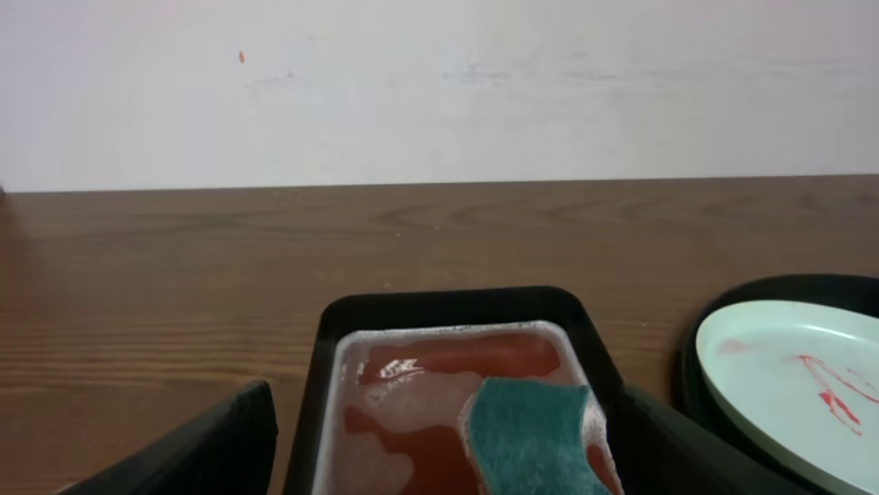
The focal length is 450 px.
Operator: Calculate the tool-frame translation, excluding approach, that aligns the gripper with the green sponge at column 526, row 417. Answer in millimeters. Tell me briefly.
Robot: Move the gripper 48mm right and 123mm down.
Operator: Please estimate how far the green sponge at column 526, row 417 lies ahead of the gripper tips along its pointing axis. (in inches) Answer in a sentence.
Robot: The remaining forward travel before the fingers are even with the green sponge at column 526, row 417 is 4.4in.
